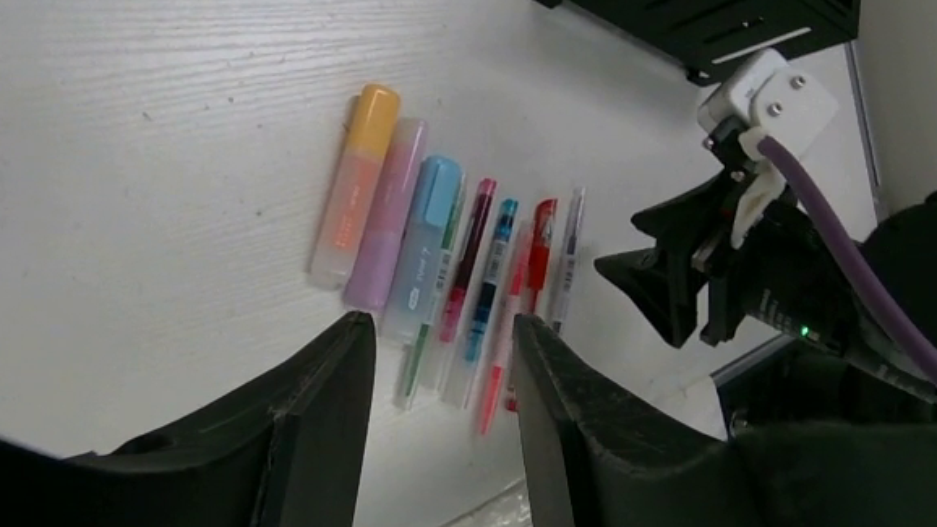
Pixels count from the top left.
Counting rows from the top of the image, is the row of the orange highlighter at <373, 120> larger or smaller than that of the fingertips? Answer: The row number is smaller for the orange highlighter at <373, 120>.
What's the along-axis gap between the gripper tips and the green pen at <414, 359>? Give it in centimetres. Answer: 11.4 cm along the approach axis.
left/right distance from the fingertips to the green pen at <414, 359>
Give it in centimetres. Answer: Something like 2.6 cm left.
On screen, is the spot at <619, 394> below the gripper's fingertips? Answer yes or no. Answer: Yes.
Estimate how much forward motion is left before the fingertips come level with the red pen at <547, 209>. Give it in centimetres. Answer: 22.1 cm along the approach axis.
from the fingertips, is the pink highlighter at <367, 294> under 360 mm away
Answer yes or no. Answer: yes
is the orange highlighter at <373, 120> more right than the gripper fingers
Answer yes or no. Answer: no
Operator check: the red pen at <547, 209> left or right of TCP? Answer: Pretty sure it's right.
